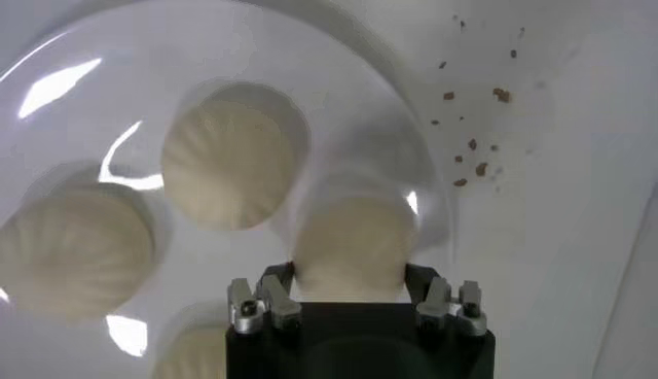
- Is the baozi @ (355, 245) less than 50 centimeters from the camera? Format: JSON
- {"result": true}
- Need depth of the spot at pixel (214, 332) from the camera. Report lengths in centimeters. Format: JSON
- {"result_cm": 25}
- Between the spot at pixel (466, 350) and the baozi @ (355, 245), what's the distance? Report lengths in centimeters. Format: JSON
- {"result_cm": 10}
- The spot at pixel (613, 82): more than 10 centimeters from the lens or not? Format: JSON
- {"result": true}
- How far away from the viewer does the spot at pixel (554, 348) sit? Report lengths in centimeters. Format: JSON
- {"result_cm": 30}
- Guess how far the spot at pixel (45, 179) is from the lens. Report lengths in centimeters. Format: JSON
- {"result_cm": 21}
